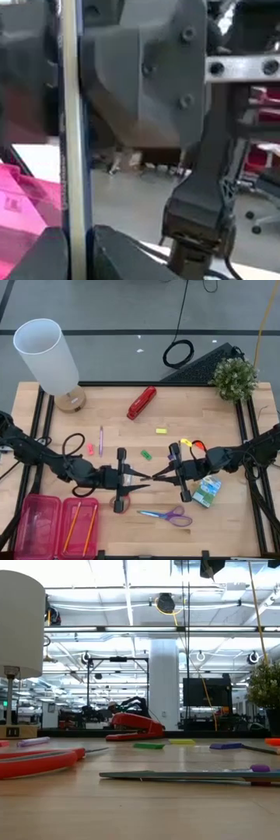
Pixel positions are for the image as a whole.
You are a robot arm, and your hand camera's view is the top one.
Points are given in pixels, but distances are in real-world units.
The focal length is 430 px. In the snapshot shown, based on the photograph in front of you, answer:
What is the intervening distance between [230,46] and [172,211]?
1.323ft

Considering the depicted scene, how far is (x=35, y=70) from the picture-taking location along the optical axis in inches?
4.89

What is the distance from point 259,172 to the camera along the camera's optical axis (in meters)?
3.628

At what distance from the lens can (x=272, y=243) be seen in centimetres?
340.8

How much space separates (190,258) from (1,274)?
25.7 centimetres

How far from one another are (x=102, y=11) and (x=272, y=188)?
3.399 meters

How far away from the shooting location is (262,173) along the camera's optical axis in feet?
11.638

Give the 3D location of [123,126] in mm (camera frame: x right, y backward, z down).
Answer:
(-6, -144, -4)

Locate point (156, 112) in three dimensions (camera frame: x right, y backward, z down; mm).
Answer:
(5, -156, -9)

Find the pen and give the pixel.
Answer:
[70, 102]

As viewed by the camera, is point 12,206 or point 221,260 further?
point 221,260

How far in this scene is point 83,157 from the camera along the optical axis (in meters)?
0.109

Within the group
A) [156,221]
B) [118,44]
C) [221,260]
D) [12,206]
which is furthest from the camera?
[156,221]

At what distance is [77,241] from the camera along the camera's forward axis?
9.6 centimetres

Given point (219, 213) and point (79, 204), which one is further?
point (219, 213)

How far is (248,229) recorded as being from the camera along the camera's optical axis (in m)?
3.592

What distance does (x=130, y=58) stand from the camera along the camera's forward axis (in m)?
0.131

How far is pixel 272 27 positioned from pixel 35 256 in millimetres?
149
